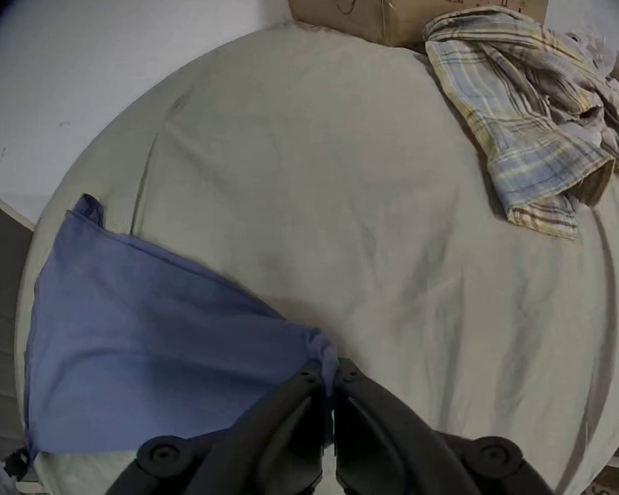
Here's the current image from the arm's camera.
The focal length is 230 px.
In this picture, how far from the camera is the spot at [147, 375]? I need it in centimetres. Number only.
14.4

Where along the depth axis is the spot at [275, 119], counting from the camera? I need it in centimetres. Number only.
22.8

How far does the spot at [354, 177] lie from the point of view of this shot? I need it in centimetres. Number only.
16.9

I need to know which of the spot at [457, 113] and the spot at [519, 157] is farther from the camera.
spot at [457, 113]

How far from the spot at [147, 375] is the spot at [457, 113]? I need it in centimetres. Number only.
37.3

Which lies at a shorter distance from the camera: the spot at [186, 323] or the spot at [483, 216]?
spot at [483, 216]

